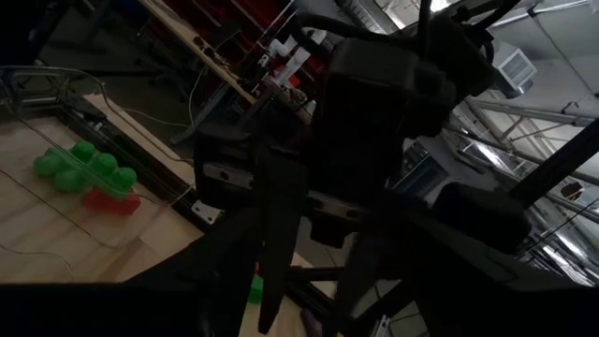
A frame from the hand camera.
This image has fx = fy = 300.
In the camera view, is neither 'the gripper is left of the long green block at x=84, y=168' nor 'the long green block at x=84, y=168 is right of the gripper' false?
No.
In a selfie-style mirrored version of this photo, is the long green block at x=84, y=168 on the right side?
Yes.
